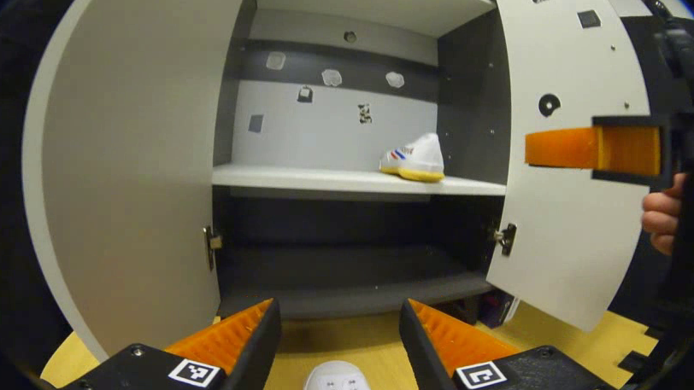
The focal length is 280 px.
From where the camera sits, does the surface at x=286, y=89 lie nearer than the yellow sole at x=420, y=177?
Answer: Nope
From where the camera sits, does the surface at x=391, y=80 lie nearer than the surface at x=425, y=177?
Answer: Nope
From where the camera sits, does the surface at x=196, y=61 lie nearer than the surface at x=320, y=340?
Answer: Yep
